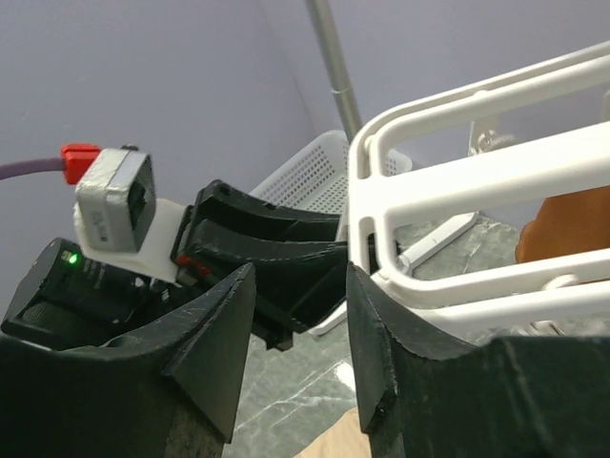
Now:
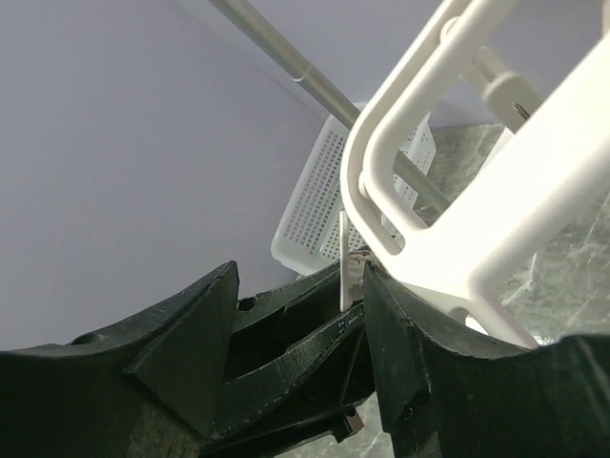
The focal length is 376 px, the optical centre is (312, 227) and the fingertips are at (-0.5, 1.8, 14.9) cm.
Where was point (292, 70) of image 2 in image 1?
[334, 83]
